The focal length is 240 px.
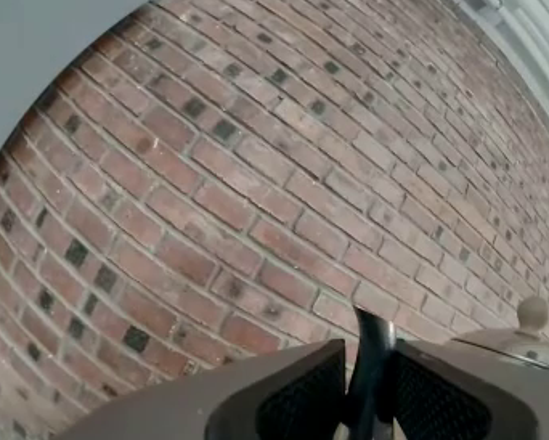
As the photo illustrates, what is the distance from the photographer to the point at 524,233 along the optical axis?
1.798 ft

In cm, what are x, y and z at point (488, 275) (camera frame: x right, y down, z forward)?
(60.7, 16.9, 50.9)

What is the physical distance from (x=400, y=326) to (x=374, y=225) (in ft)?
0.799

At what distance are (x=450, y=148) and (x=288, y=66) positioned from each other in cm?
48.7

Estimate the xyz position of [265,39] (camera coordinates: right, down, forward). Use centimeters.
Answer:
(-4.7, -42.3, 51.8)

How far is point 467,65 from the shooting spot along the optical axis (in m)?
0.610

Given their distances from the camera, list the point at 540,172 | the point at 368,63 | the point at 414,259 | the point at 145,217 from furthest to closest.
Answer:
the point at 540,172, the point at 368,63, the point at 414,259, the point at 145,217

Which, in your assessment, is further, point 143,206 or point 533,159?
point 533,159

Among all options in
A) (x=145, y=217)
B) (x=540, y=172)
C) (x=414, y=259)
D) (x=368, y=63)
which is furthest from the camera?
(x=540, y=172)

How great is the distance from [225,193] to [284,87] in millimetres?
265

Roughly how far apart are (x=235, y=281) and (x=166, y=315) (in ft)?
0.453

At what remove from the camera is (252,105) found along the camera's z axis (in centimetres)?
49.4

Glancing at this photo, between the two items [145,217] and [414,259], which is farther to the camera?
[414,259]

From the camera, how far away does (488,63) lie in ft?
2.095

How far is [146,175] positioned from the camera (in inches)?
18.00

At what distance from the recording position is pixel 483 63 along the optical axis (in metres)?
0.631

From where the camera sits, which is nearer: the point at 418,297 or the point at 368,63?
the point at 418,297

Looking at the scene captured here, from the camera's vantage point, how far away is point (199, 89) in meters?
0.487

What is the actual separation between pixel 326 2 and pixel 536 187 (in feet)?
3.399

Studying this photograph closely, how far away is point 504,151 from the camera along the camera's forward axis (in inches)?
22.81

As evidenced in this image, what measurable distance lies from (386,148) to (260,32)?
41.4 cm

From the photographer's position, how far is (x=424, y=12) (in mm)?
619

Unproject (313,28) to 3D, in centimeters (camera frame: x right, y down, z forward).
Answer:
(6.7, -49.8, 53.8)
